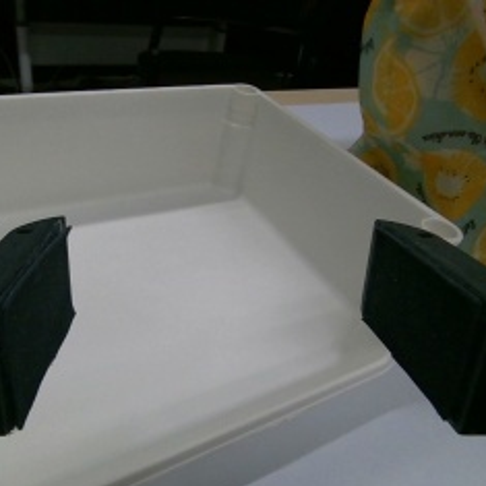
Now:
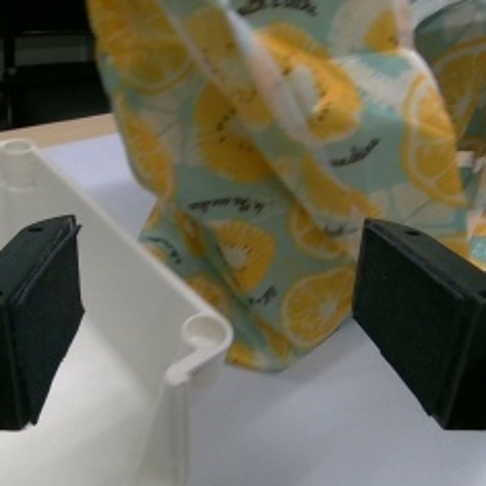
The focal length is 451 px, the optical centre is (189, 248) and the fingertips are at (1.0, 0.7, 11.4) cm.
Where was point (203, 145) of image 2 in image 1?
[456, 84]
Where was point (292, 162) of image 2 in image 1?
out of view
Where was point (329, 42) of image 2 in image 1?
out of view
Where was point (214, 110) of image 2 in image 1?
[471, 56]
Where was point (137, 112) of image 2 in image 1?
[403, 53]
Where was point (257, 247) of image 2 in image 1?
[475, 178]
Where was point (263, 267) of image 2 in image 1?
[472, 199]
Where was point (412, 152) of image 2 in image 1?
out of view
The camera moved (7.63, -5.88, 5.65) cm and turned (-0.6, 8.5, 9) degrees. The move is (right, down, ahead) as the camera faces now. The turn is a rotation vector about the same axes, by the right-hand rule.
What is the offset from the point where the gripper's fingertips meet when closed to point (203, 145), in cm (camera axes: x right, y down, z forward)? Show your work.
Same point in image 1: (456, 84)
Lens distortion: small
Without the rotation = (456, 84) rotated by (0.6, -8.5, -9) degrees = (347, 58)
Parallax in x = 347 - 203 = 144 px
Pixels from centre = 347 - 189 = 158 px
Depth = (focal length * move right - pixels from centre * move ahead) / parallax = (451 * 7.63 - 158 * 5.65) / 144 = (3441.13 - 892.7) / 144 = 2548.43 / 144 = 17.7 cm
Right of the camera = (x - centre x) * depth / focal length = (203 - 189) * 17.7 / 451 = 0.5 cm
Down from the camera = (y - centre y) * depth / focal length = (145 - 248) * 17.7 / 451 = -4.0 cm
From the fingertips = (right, down, depth) - fingertips = (0.5, -4.0, 17.7) - (1.0, 0.7, 11.4) = (-0.5, -4.7, 6.3) cm
Between the fingers? no
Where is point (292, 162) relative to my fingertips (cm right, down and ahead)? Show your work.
Same point in image 1: out of view, so can't triangulate
Estimated depth: about 16.0 cm
Right of the camera = (x - centre x) * depth / focal length = (292 - 189) * 16.0 / 451 = 3.7 cm
Down from the camera = (y - centre y) * depth / focal length = (162 - 248) * 16.0 / 451 = -3.1 cm
From the fingertips = (right, down, depth) - fingertips = (3.7, -3.1, 16.0) - (1.0, 0.7, 11.4) = (2.7, -3.8, 4.6) cm
Between the fingers? no
